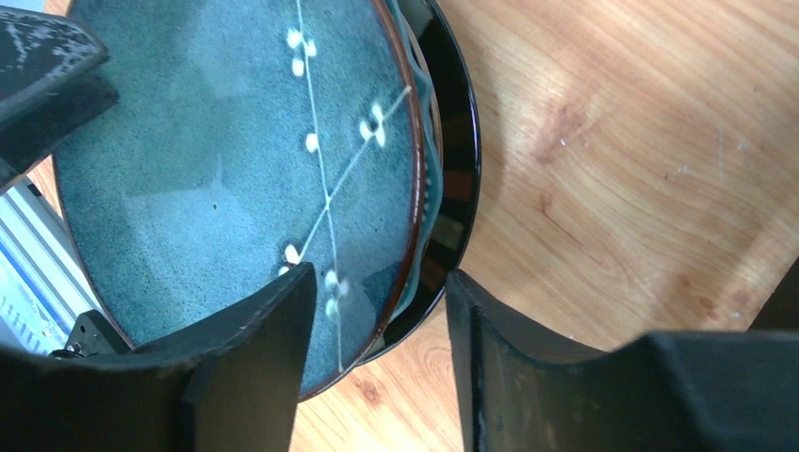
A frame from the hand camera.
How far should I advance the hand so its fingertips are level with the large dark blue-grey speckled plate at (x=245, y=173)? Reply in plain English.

5.1 cm along the approach axis.

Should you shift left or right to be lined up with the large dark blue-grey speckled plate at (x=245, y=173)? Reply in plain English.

Left, no doubt.

